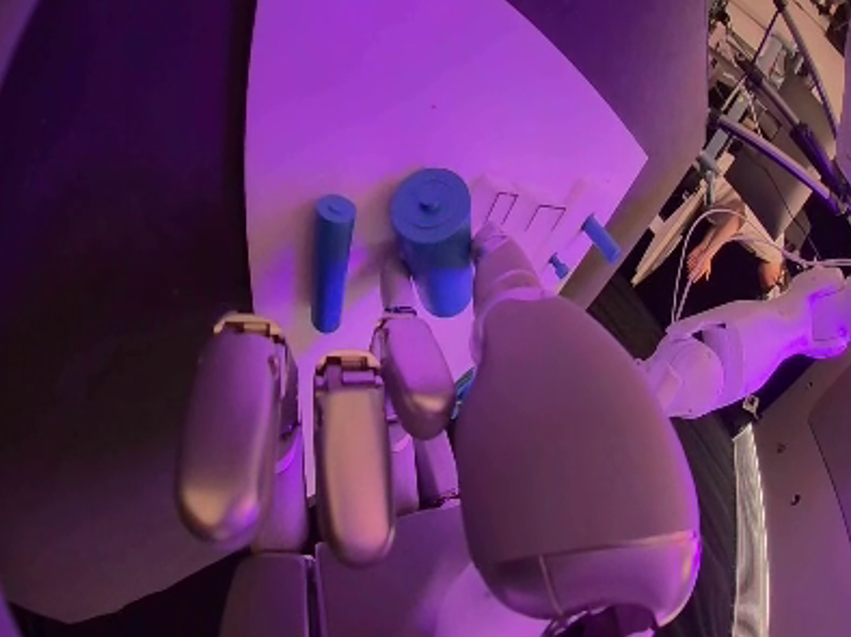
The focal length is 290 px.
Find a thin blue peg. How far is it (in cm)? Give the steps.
Pixel: (331, 262)
Opposite edges: (321, 331), (337, 195)
Span in the image = sqrt((337 - 321)^2 + (331 - 195)^2) = 137 px
True span: about 4.7 cm
Distance from the camera = focal length * true span / span in the image = 290 * 4.7 / 137 = 9.9 cm
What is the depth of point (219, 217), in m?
0.073
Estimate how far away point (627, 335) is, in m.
2.179
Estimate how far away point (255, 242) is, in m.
0.086
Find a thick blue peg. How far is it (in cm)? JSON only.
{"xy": [435, 232], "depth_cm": 10.6}
